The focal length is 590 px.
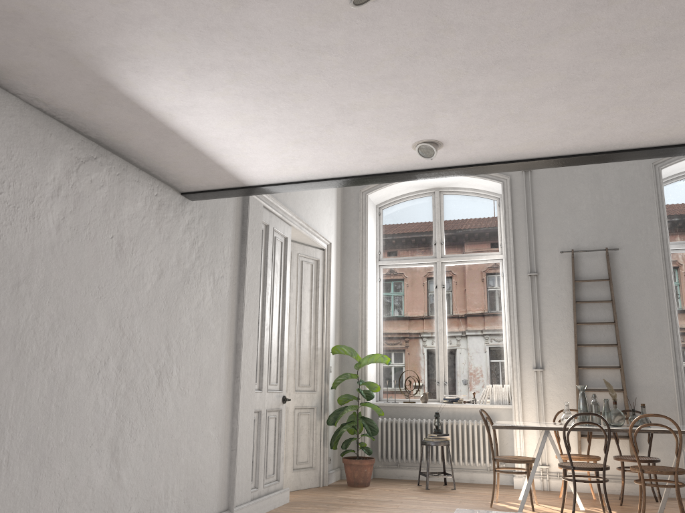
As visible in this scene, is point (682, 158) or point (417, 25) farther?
point (682, 158)

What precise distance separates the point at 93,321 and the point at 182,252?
104cm

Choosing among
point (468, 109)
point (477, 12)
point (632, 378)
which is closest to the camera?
point (477, 12)

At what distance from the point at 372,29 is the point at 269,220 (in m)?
3.66

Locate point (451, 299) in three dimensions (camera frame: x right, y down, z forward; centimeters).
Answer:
(148, 52, 806)

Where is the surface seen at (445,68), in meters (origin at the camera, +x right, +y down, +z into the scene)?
(0.46, -0.85, 2.62)

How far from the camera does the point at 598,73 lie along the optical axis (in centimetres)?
264

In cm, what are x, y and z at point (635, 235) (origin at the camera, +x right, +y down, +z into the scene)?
(350, -31, 707)

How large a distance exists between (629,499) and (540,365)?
1.64 m

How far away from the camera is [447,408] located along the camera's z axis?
7548mm

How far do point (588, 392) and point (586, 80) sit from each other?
200 inches

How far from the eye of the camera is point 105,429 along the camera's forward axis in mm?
3410

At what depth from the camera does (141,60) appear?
8.47 ft

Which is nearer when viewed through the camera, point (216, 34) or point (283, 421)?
point (216, 34)

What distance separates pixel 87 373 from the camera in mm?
3294

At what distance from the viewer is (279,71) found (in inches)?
105

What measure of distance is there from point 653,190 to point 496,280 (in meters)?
2.17

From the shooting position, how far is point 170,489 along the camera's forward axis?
3998 millimetres

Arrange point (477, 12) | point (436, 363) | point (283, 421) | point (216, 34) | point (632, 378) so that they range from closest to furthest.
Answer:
point (477, 12) → point (216, 34) → point (283, 421) → point (632, 378) → point (436, 363)

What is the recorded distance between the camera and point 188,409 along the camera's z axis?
426 centimetres

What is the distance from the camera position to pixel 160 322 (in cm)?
398

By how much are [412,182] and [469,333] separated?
2190mm

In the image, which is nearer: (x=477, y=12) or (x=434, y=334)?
(x=477, y=12)
